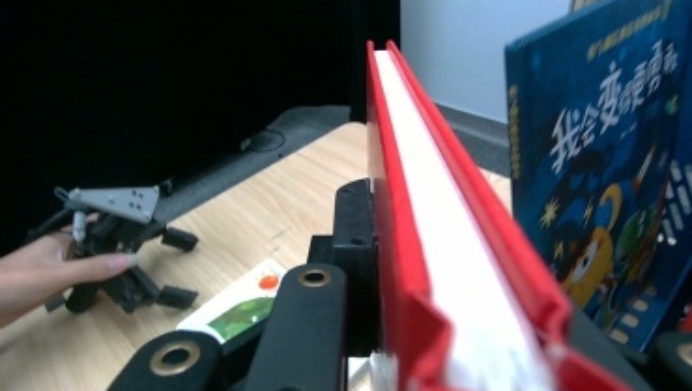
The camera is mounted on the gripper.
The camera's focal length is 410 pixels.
Question: From this vantage point, how far off is the spot at pixel (86, 178)?
(A) 54.1 inches
(B) 31.7 inches
(C) 18.6 inches
Answer: (A)

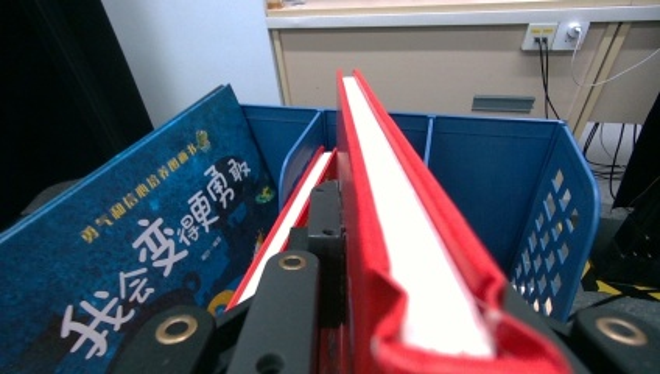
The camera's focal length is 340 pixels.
Question: From this vantage point, how far off is the spot at pixel (101, 14)?
(A) 47.1 inches
(B) 27.4 inches
(C) 81.0 inches
Answer: (A)

